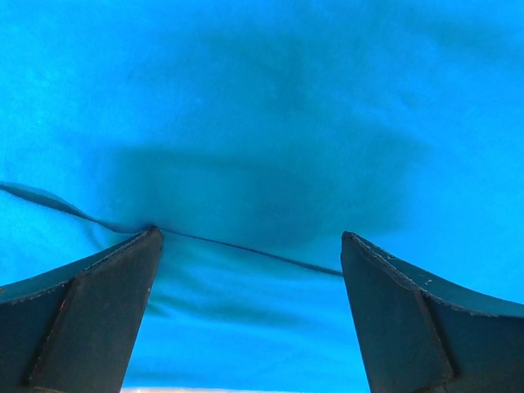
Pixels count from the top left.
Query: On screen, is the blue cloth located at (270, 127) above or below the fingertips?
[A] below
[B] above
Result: B
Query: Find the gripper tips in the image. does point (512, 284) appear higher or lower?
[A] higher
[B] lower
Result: B
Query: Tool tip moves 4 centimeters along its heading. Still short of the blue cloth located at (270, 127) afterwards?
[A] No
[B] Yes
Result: A
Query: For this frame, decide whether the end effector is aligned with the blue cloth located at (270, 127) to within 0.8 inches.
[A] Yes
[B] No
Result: B
